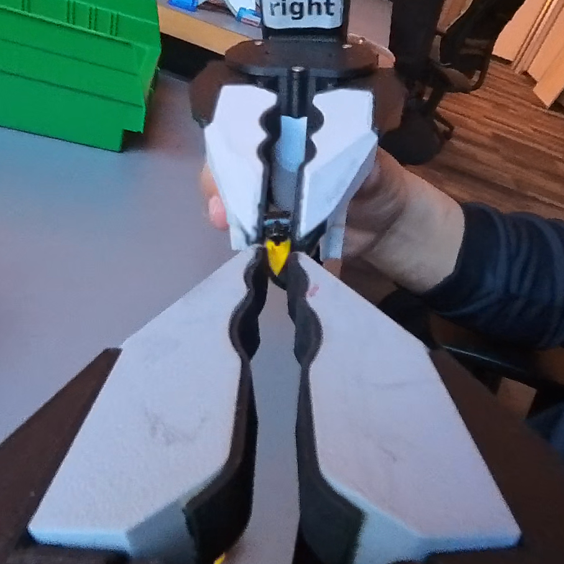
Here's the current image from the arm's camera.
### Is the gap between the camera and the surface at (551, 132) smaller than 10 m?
Yep.

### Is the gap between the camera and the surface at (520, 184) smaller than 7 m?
Yep.

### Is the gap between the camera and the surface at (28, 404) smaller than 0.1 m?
Nope.

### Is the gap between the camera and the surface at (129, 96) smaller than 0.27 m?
Nope.

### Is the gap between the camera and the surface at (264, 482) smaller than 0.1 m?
Nope.

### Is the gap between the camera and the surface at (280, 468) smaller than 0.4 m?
Yep.

